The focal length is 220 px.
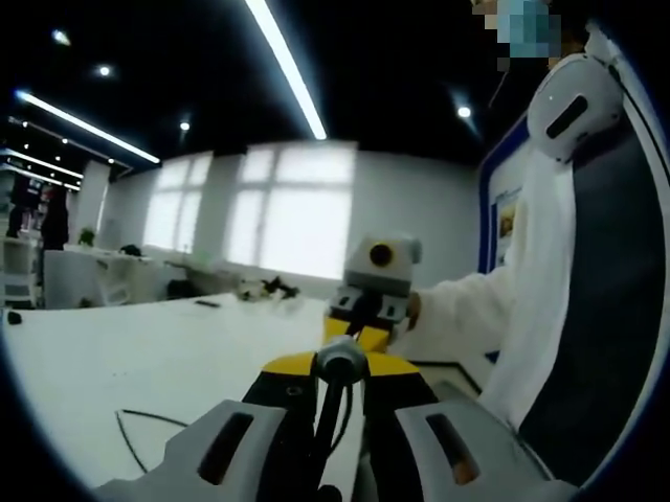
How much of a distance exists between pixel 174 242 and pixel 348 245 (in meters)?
2.695

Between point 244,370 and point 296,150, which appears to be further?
point 296,150

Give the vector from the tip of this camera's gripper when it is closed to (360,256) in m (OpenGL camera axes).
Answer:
(0.022, 0.054, -0.134)

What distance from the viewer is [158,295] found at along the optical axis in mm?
1290

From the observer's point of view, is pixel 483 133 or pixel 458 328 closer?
pixel 458 328

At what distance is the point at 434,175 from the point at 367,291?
2.597 meters

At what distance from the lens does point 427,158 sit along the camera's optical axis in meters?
2.398

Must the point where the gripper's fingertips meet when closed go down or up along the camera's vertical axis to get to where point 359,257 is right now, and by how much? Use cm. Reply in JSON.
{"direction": "up", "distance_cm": 5.3}

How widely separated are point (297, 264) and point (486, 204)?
7.567ft

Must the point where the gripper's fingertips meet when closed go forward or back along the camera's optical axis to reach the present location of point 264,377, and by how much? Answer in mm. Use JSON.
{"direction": "back", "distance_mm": 40}

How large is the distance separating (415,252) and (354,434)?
42.4 centimetres

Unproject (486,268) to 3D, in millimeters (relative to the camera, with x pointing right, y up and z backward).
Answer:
(1575, -164, -1975)

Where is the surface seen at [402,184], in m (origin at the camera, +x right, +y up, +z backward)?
(0.750, 0.798, -2.423)

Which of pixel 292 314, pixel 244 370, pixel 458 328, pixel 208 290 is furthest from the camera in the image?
pixel 208 290

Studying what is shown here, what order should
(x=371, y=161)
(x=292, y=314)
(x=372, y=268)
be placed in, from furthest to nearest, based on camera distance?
(x=371, y=161) > (x=292, y=314) > (x=372, y=268)

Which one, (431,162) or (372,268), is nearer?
(372,268)

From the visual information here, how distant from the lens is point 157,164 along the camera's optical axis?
2993 mm

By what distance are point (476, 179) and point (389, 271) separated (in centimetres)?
282.9

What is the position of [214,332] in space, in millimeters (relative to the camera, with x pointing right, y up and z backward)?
(-550, -351, -826)

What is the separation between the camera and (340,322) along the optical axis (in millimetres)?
182

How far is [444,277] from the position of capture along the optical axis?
7.505 feet

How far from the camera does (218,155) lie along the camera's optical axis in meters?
2.788

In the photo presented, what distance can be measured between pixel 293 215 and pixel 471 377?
279.7 centimetres

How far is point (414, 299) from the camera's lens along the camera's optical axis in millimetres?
298

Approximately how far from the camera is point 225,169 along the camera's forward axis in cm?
274.5

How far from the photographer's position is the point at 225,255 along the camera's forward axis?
2644mm

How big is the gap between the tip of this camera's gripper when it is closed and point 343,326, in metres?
0.062
